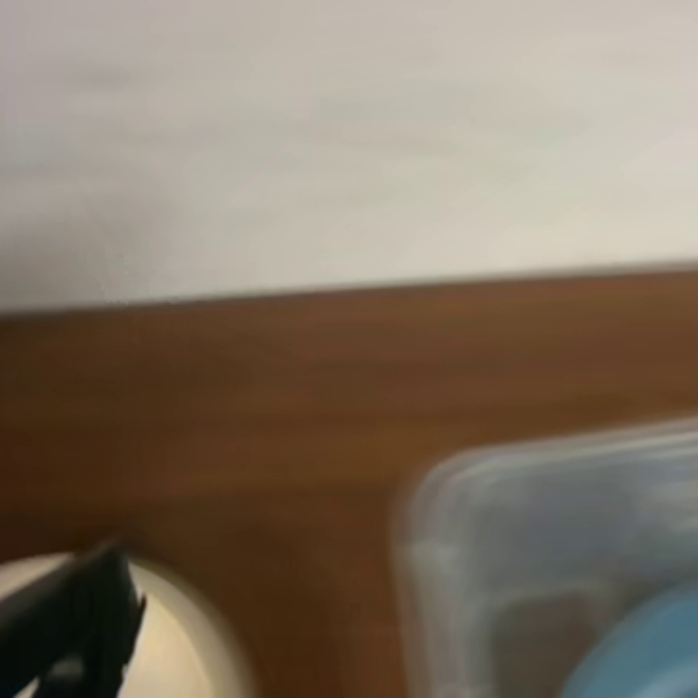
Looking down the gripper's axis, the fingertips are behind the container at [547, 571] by 16.3 centimetres.
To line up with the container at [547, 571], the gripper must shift right.
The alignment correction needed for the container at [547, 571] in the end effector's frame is 5.4 centimetres to the right and 16.5 centimetres down.
